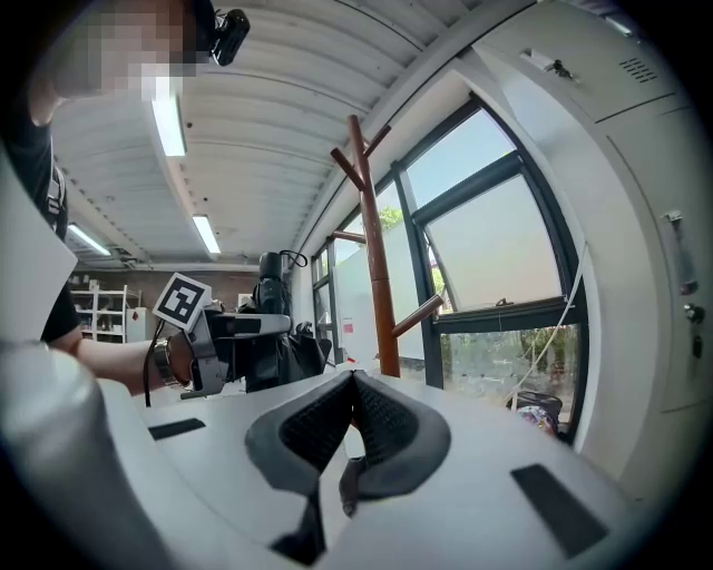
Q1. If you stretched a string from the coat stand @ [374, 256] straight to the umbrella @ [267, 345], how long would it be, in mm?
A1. About 218 millimetres apart.

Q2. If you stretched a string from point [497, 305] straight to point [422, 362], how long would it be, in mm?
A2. About 715 millimetres apart.

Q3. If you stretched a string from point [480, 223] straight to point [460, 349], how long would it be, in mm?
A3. About 865 millimetres apart.

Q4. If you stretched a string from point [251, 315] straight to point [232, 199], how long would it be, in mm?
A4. About 2596 millimetres apart.

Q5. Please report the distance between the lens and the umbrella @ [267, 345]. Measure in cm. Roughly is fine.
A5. Maybe 22 centimetres.

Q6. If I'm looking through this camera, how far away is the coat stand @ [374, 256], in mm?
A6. The coat stand @ [374, 256] sits about 284 millimetres away.

